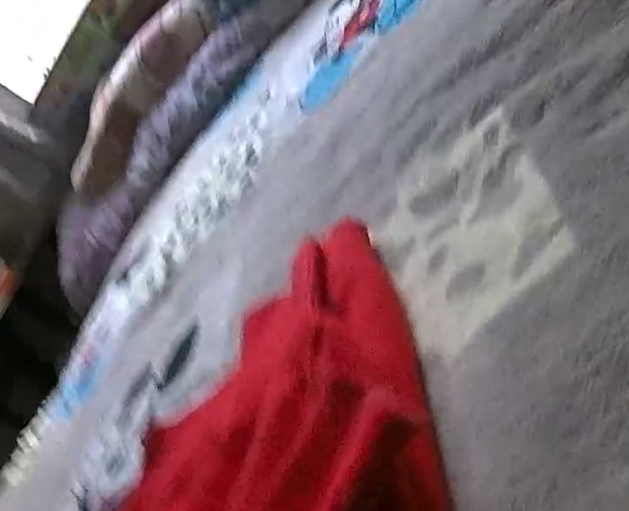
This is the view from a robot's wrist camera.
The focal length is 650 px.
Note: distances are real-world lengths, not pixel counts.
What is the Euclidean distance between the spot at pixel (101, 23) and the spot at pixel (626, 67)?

That's roughly 161 centimeters.

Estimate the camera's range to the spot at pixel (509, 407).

Roughly 17 centimeters from the viewpoint.

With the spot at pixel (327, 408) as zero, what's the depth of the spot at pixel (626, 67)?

By about 4 centimeters.

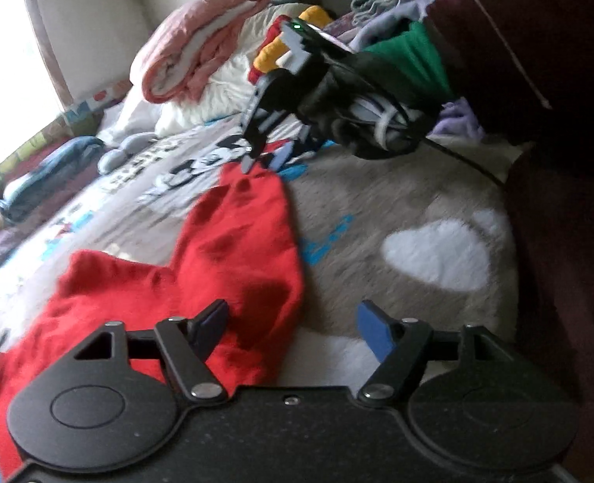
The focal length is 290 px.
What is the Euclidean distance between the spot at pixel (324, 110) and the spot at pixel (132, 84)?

That's roughly 178 centimeters.

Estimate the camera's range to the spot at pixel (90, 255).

Roughly 29 centimeters from the viewpoint.

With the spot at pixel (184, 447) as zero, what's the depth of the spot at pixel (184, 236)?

By about 23 centimeters.

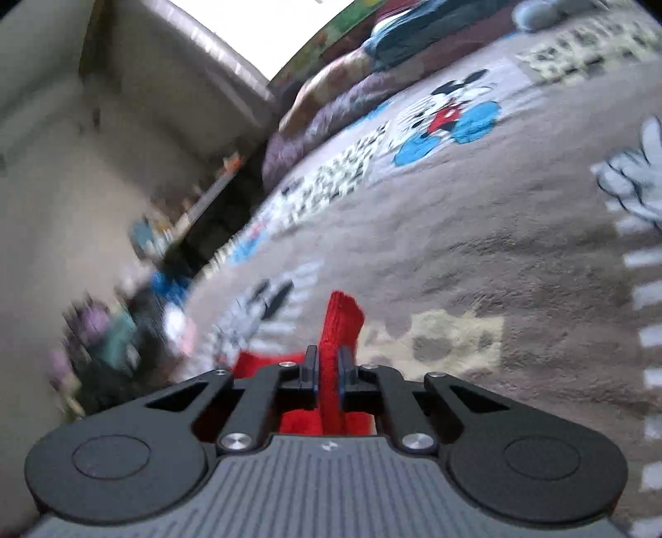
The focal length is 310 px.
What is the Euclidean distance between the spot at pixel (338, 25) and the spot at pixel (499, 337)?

That's roughly 150 centimeters.

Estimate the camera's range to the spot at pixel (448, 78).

Roughly 57 centimeters from the viewpoint.

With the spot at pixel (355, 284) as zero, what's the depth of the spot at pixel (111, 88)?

By about 136 centimeters.

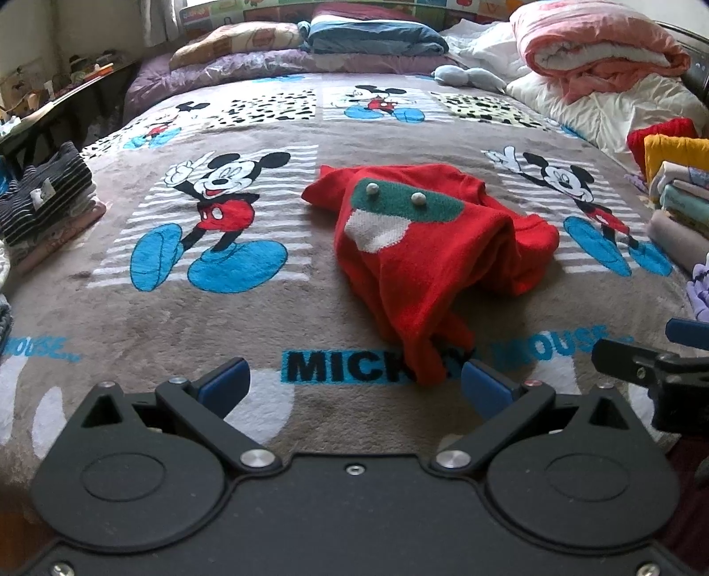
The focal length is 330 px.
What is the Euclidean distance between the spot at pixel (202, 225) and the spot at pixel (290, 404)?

That's roughly 27 centimeters.

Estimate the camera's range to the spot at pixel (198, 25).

Roughly 113 centimeters from the viewpoint.

